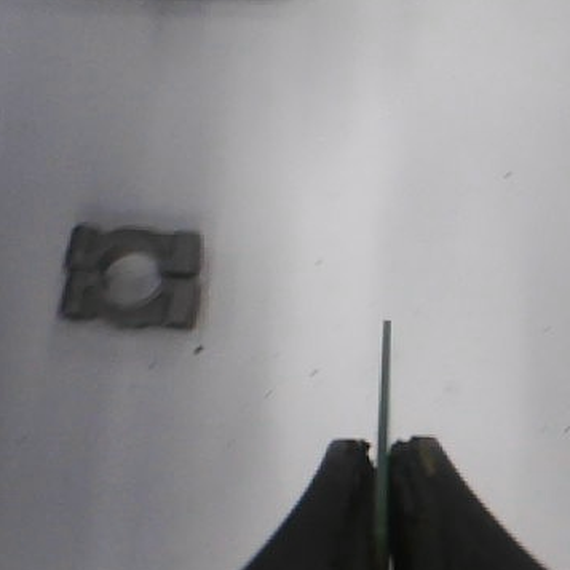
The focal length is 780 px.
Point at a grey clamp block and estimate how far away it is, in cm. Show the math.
Position in the image: (171, 305)
Endpoints: (68, 272), (199, 282)
Apparent size = √((199 - 68)² + (282 - 272)²) = 131 px
True size ≈ 5.3 cm
Distance = focal length · true size / apparent size = 780 · 5.3 / 131 = 31.6 cm
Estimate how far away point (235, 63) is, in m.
0.369
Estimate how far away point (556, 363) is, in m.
0.324
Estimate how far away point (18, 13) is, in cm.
37.3
